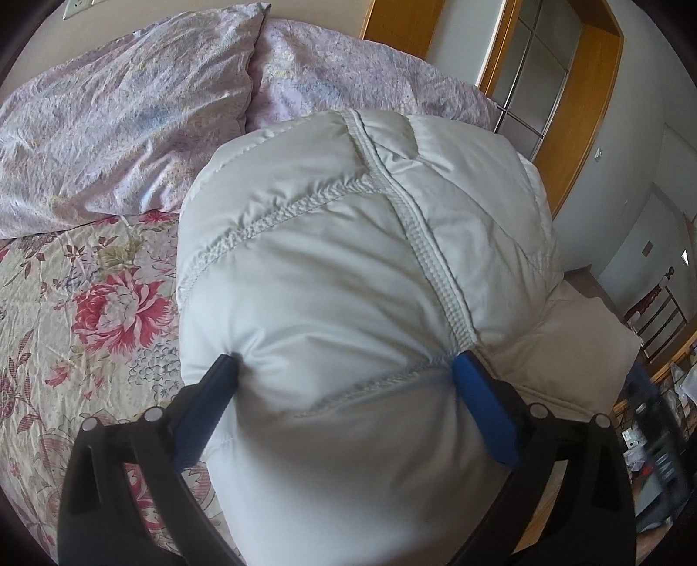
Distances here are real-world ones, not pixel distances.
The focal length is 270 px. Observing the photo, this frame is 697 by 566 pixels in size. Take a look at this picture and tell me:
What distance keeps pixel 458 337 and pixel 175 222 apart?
36.3cm

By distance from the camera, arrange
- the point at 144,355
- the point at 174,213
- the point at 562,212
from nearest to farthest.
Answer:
the point at 144,355, the point at 174,213, the point at 562,212

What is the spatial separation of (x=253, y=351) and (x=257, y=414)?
26mm

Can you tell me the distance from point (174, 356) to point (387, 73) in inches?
19.53

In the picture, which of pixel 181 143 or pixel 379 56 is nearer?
pixel 181 143

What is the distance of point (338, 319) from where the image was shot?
0.325ft

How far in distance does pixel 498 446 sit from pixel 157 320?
269 millimetres

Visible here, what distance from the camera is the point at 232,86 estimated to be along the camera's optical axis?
28.3 centimetres

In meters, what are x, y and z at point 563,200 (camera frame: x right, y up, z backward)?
(1.143, 0.435, -1.006)

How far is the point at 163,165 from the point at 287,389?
34.6 centimetres

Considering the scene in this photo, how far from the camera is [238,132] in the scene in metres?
0.328

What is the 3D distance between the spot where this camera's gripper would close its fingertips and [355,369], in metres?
0.036

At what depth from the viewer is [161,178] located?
0.276 meters

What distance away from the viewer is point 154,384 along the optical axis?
16.5cm

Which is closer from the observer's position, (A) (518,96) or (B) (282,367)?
(B) (282,367)

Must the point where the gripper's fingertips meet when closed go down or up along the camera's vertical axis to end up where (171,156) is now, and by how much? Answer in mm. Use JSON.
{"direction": "up", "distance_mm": 205}

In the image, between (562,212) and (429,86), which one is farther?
(562,212)

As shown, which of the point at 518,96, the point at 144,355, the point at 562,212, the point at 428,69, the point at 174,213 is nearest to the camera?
the point at 144,355

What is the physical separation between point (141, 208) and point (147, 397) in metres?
0.280

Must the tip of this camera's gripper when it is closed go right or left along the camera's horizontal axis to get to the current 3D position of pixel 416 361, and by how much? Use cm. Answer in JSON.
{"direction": "right", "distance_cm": 2.8}

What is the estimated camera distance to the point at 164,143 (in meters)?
0.257

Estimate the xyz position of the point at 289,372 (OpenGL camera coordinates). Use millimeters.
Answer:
(-22, -34, -96)

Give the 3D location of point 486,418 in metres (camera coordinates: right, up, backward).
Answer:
(0.049, -0.047, -0.074)

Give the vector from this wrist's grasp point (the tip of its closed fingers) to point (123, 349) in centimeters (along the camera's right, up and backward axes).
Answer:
(-20.1, -2.5, -4.1)

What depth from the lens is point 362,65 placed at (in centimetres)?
33.1

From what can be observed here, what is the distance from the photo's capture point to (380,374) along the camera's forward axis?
97mm

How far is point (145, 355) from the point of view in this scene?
0.178 m
